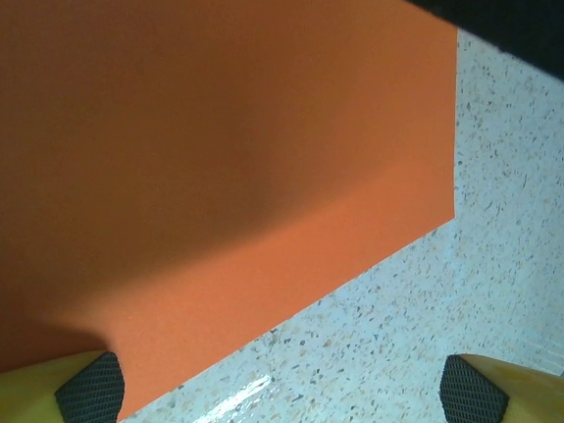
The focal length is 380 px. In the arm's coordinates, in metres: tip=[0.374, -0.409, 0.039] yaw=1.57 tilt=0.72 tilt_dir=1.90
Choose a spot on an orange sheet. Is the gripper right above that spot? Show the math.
Orange sheet: at (186, 165)
Spot straight below the gripper: (225, 328)
Offset right in the image ≈ -0.009 m
Offset up in the image ≈ 0.048 m
Image right, in the arm's axes = (cos(yaw), sin(yaw)) = (cos(1.57), sin(1.57)) = (0.001, 1.000)
Image up, in the arm's axes = (-sin(yaw), cos(yaw)) = (-1.000, 0.001)
Move = offset right · image right + offset up · image up = -0.009 · (0.001, 1.000) + 0.048 · (-1.000, 0.001) = (-0.048, -0.009) m
Goal = tip + move = (0.374, -0.409) + (-0.048, -0.009) = (0.326, -0.418) m
Length of the move = √((-0.048)² + (-0.009)²) = 0.049 m
Lined up (within 0.02 m)? 0.049 ≥ 0.02, so no
